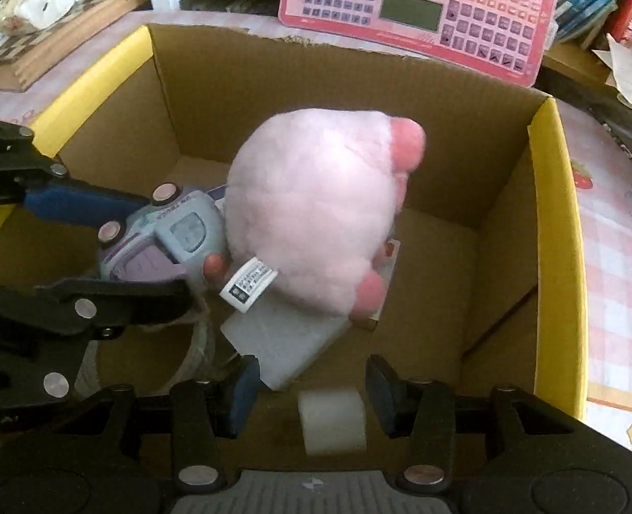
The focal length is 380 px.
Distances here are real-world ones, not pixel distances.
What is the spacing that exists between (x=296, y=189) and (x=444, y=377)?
0.458ft

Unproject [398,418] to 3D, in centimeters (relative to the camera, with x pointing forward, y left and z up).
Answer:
(9.2, -2.2, -4.2)

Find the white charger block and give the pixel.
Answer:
[332,421]

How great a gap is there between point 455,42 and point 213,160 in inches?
12.02

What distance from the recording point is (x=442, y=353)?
210 millimetres

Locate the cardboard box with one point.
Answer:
[554, 218]

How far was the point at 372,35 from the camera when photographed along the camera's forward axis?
15.59 inches

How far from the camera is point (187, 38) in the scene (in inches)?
7.57

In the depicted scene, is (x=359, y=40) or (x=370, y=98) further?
(x=359, y=40)

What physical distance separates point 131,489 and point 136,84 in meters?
0.228

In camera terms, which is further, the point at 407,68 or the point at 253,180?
the point at 407,68

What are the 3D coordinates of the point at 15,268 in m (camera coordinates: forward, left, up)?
(0.150, 0.151, -0.004)

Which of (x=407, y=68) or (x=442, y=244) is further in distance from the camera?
(x=442, y=244)

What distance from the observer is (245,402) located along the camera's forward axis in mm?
104

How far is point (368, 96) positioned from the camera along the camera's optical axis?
0.195 metres

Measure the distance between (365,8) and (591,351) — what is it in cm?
41.5

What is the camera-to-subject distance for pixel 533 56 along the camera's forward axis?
0.345 metres

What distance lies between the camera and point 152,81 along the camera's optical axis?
21.7 centimetres

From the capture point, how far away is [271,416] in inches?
7.52
